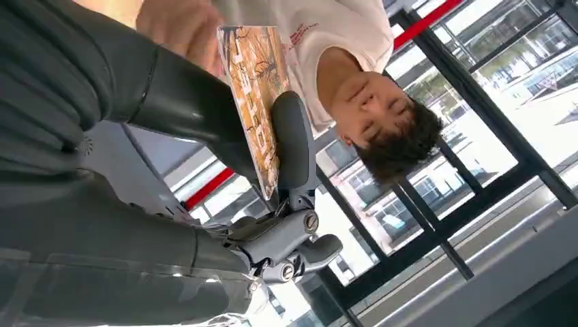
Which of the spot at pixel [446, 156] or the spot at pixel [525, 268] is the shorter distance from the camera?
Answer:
spot at pixel [525, 268]
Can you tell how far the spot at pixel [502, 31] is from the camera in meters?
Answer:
3.24
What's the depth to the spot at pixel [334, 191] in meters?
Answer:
3.47
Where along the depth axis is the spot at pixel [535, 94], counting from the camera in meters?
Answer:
3.14
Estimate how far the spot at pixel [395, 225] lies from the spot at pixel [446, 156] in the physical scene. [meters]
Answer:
0.94
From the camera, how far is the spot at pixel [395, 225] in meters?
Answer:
3.29
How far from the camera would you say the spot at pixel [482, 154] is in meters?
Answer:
3.18
